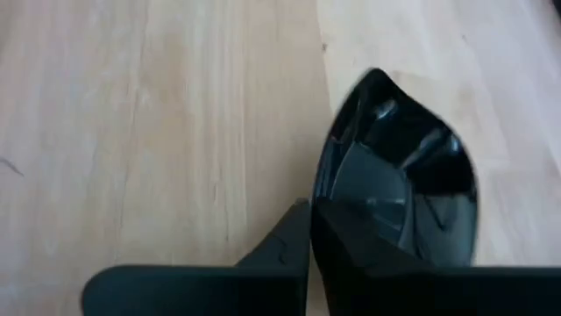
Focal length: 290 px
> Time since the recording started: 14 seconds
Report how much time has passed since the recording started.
14 seconds have passed since the recording started.
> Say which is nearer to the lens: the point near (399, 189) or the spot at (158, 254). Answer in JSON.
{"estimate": "spot at (158, 254)"}
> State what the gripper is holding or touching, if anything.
The gripper appears to be holding a black dish by its edge.
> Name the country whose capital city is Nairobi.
Nairobi is the capital of Kenya.
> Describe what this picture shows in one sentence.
A glossy black dish is tilted up on a light wooden surface, with dark gripper fingers in front of it at the bottom of the view.
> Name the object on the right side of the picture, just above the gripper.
a shiny black dish
